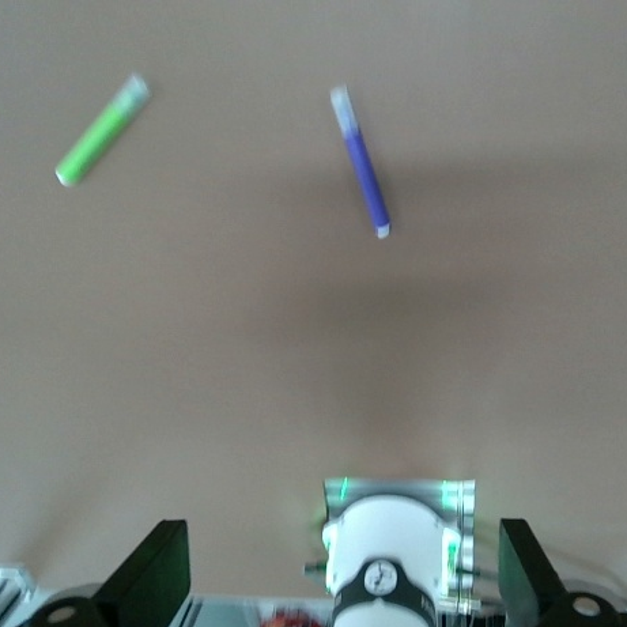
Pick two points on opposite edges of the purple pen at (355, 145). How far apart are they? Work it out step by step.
True span ≈ 13.9 cm
Endpoints: (336, 87), (385, 237)
Apparent span = √((385 - 336)² + (237 - 87)²) = 158 px
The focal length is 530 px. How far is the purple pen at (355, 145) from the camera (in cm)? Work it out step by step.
Distance from the camera = focal length · true span / apparent span = 530 · 13.9 / 158 = 46.6 cm
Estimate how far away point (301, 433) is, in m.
0.651
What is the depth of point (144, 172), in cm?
50.6
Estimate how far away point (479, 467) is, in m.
0.652
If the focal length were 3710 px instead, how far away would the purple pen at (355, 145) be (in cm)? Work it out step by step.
Distance from the camera = focal length · true span / apparent span = 3710 · 13.9 / 158 = 326.4 cm
